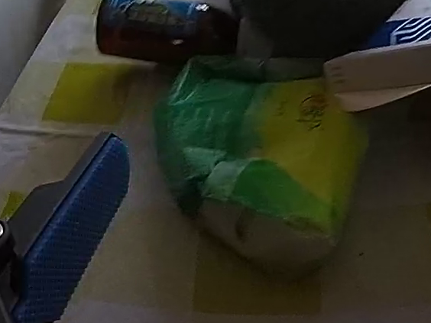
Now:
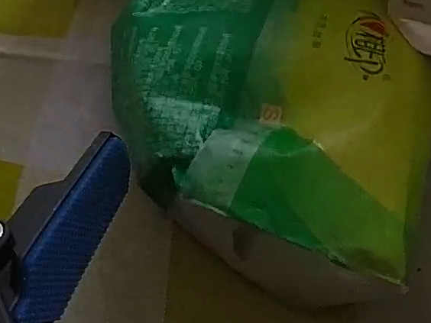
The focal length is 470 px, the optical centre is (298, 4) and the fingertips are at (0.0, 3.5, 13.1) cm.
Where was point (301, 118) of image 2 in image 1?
[271, 153]
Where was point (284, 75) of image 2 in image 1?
[261, 131]
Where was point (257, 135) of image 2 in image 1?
[245, 162]
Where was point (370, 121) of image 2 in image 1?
[311, 151]
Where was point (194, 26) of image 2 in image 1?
[207, 108]
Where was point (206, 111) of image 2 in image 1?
[216, 153]
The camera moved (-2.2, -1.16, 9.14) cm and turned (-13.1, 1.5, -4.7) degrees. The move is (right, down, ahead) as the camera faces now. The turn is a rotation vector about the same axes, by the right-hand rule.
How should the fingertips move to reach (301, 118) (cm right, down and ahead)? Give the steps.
Match in image 1: (271, 153)
Lens distortion: too large to triangulate
Depth by eye ~ 11.8 cm
Right of the camera = (x - centre x) * depth / focal length = (301 - 298) * 11.8 / 470 = 0.1 cm
Down from the camera = (y - centre y) * depth / focal length = (118 - 4) * 11.8 / 470 = 2.9 cm
Offset = (right, down, depth) - fingertips = (0.1, 2.9, 11.8) - (0.0, 3.5, 13.1) = (0.1, -0.6, -1.3) cm
Would the fingertips close on that exact spot? yes
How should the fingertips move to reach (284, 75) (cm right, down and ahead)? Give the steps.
Match in image 1: (261, 131)
Lens distortion: too large to triangulate
Depth by eye ~ 12.8 cm
Right of the camera = (x - centre x) * depth / focal length = (284 - 298) * 12.8 / 470 = -0.4 cm
Down from the camera = (y - centre y) * depth / focal length = (75 - 4) * 12.8 / 470 = 1.9 cm
Offset = (right, down, depth) - fingertips = (-0.4, 1.9, 12.8) - (0.0, 3.5, 13.1) = (-0.4, -1.6, -0.3) cm
Would the fingertips close on that exact spot? maybe
